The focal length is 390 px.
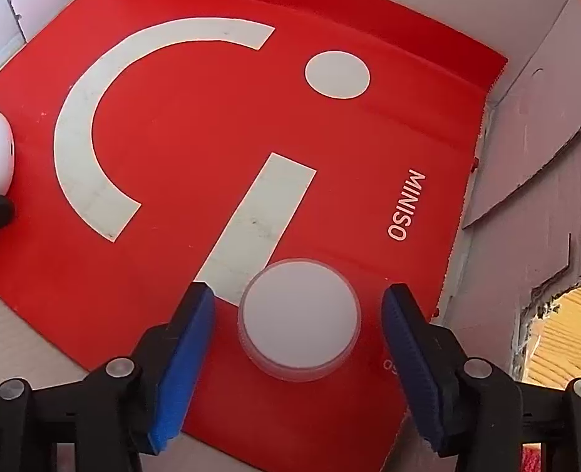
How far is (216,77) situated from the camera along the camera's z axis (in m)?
0.17

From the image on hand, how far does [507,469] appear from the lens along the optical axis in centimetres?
5.0

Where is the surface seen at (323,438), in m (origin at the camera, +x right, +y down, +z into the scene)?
(0.010, 0.066, 0.113)

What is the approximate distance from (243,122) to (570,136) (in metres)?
0.13

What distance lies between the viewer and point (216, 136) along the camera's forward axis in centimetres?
15.9

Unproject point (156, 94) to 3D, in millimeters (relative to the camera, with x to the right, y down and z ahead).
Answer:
(-63, -65, 165)

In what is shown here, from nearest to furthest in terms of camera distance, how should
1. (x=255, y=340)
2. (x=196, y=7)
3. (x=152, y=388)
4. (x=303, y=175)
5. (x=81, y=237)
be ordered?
(x=152, y=388) → (x=255, y=340) → (x=81, y=237) → (x=303, y=175) → (x=196, y=7)

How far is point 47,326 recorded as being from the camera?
120 millimetres

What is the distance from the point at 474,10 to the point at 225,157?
0.442 feet

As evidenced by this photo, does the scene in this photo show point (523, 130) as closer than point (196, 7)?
Yes

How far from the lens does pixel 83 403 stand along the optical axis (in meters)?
0.07

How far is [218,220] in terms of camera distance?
14.5 centimetres

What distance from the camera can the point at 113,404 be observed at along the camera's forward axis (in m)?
0.07

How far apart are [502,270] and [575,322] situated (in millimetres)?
84

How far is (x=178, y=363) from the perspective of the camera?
87 millimetres

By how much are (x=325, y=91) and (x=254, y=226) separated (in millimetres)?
76

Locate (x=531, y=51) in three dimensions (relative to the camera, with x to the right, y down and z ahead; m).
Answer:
(0.116, -0.085, 0.143)

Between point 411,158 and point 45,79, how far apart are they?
19.0 cm

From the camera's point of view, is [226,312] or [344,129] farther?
[344,129]

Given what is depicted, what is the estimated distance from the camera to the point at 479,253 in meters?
0.14

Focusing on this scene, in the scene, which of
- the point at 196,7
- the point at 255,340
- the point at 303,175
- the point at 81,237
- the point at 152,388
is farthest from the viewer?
the point at 196,7

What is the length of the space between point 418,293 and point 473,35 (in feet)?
0.41

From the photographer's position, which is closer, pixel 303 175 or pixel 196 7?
pixel 303 175
